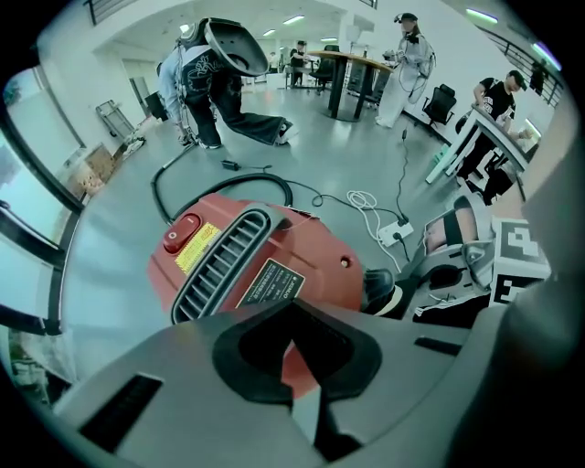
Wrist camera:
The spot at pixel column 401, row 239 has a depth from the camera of 63.3 cm.
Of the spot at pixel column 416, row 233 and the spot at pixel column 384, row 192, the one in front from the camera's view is the spot at pixel column 416, row 233.
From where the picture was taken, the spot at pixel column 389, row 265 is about 58.0 cm away.
